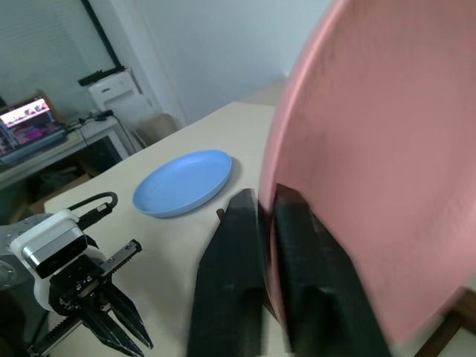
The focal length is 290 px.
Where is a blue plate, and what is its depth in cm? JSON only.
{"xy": [158, 197], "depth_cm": 55.1}
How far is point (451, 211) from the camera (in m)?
0.165
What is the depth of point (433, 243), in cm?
16.3
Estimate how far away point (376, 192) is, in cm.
13.2
